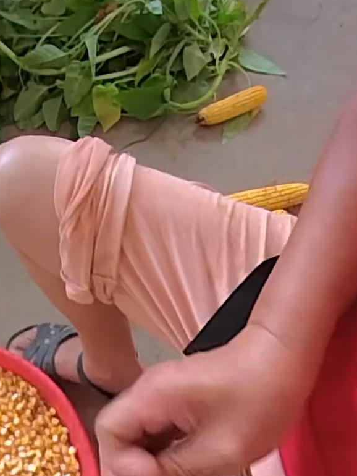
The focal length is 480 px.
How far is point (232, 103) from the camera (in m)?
1.09
